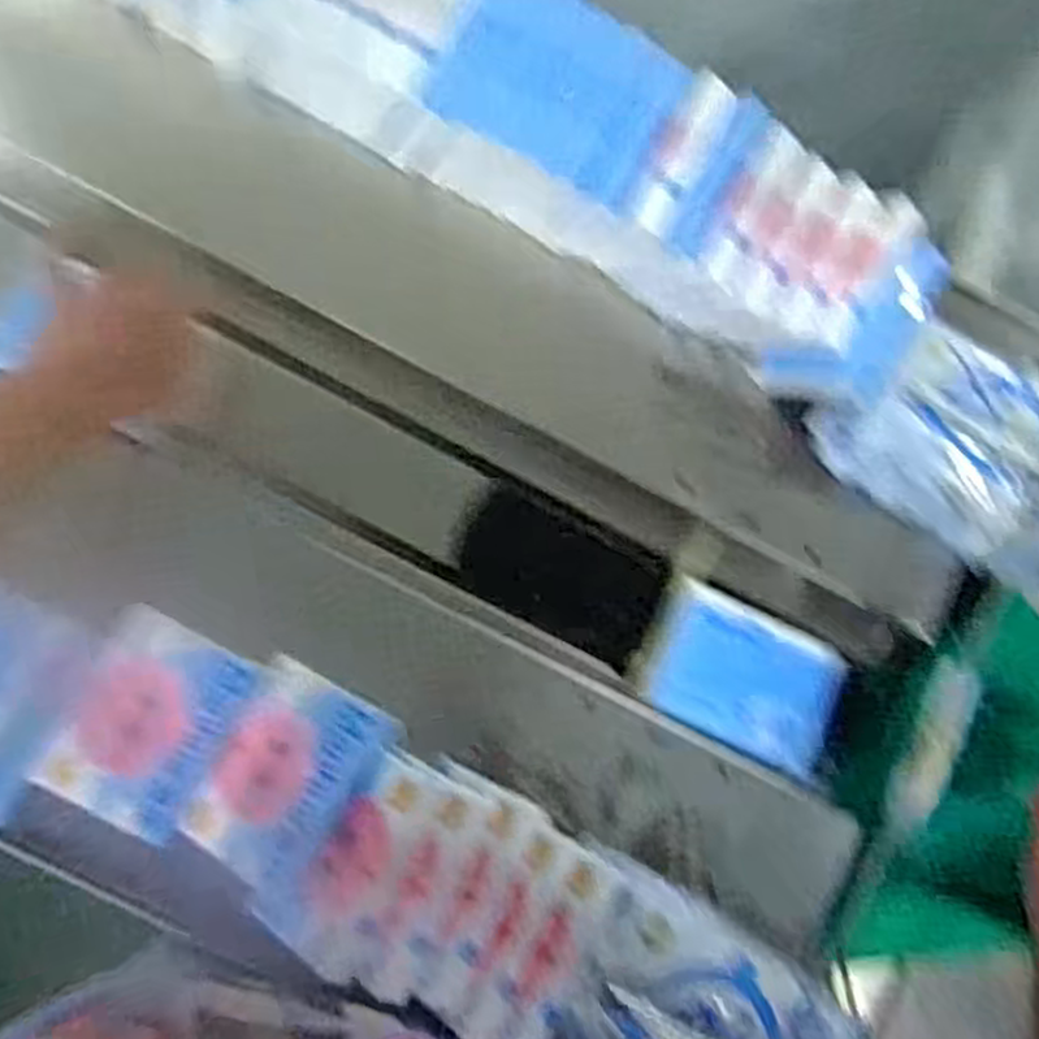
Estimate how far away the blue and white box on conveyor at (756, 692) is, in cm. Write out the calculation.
Edge pixels: (655, 636), (830, 722)
Real size ≈ 13.3 cm
Size in the image = √((830 - 655)² + (722 - 636)²) = 195 px
Focal length ≈ 1010 px
Depth = focal length × real size / size in the image = 1010 × 13.3 / 195 = 68.9 cm
